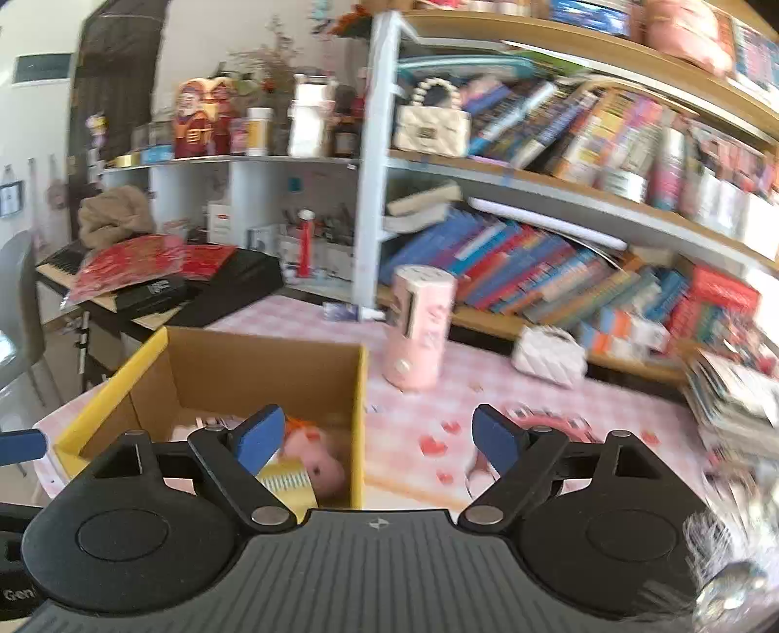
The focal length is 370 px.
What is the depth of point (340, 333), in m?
0.648
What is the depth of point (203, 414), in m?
0.411
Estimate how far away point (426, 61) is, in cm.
51.8
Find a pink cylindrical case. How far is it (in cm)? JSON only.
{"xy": [419, 331], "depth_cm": 47.0}
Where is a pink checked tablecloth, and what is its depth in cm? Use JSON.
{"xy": [415, 403], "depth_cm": 48.4}
